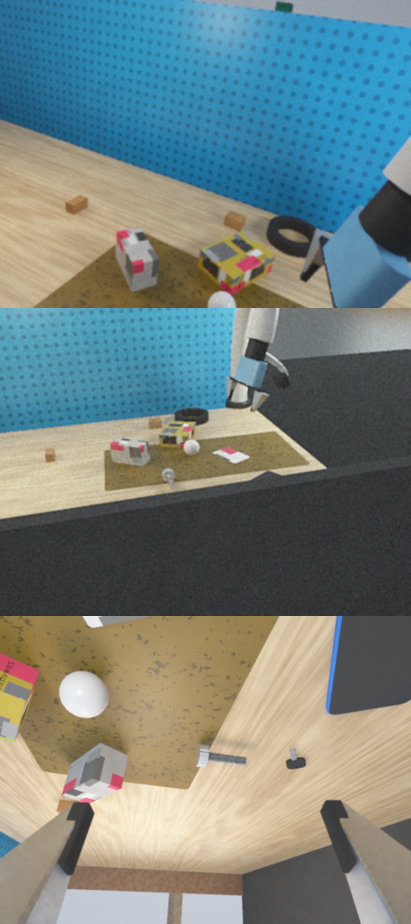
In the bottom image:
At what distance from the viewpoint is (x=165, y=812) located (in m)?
0.579

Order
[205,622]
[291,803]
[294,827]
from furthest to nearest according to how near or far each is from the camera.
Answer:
[294,827]
[291,803]
[205,622]

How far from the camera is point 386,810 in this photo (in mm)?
538

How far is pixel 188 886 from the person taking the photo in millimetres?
1413

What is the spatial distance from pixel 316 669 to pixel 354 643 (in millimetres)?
36

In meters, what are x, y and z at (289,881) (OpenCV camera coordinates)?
(0.320, 0.422, 1.013)

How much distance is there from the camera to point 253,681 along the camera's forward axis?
247mm

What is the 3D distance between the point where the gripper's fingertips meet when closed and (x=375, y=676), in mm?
210

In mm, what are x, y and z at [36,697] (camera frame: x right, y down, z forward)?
(-172, -73, 271)

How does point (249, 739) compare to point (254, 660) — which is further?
point (249, 739)

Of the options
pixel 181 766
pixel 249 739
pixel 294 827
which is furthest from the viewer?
pixel 294 827

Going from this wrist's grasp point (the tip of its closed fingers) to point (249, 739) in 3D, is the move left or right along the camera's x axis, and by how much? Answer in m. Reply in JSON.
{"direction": "right", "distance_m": 0.054}

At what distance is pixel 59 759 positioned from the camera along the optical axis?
0.383 metres

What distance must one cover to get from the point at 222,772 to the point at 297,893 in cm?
76.6

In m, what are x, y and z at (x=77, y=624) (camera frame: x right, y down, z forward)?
(-0.095, -0.109, 0.200)

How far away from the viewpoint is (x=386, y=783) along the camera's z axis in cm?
43.1

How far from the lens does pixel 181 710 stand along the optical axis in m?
0.283

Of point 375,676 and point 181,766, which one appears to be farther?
point 181,766

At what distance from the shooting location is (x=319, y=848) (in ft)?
2.819

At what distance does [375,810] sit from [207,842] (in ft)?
1.523

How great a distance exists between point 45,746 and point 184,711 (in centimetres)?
20.3

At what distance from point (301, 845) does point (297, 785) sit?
1.533 ft

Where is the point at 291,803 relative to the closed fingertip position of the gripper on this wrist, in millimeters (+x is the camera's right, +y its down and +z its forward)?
(166, 49, 409)

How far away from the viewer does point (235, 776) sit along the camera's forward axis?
41.9 cm

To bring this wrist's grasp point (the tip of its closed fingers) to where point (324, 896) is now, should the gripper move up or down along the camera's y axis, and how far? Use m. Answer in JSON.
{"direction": "down", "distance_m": 0.369}

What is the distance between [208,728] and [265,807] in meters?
0.287
